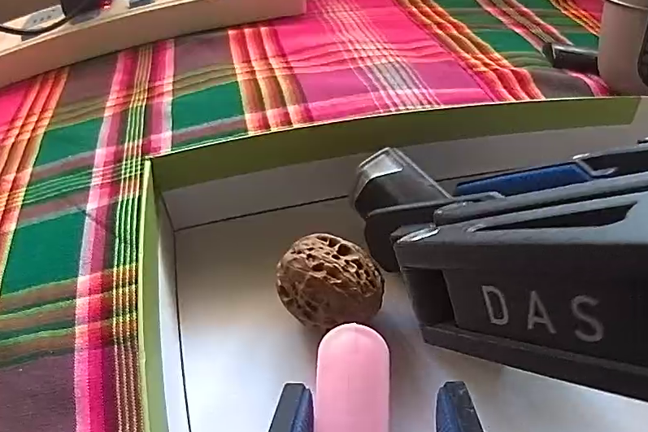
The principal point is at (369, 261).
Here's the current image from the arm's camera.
**What is the position of the walnut expressed in the camera frame? Axes: x forward, y left, z up. Answer in centimeters.**
(13.1, 1.1, -0.4)

